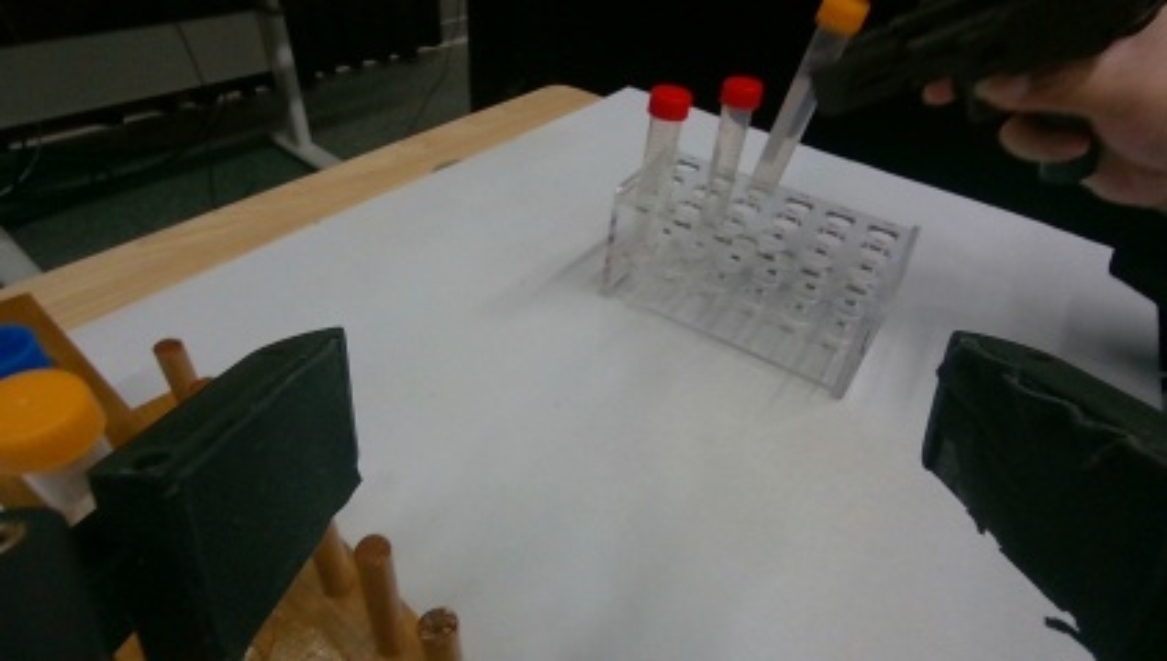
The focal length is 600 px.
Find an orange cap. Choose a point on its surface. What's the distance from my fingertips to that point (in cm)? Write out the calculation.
Where the fingertips would meet: pixel (638, 366), depth ~ 11.2 cm
Orange cap: pixel (50, 408), depth ~ 12.5 cm
Ahead = object depth - fingertip depth = 12.5 - 11.2 = 1.3 cm
Right of the fingertips ~ -12.3 cm
Down from the fingertips ~ 1.0 cm
Total distance = sqrt(ahead**2 + right**2 + down**2) = sqrt(1.3**2 + (-12.3)**2 + 1.0**2) = 12.4 cm
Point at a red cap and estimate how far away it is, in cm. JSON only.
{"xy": [670, 103], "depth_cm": 29.7}
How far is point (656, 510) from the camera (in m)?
0.262
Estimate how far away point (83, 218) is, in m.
1.413
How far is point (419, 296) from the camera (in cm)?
36.0
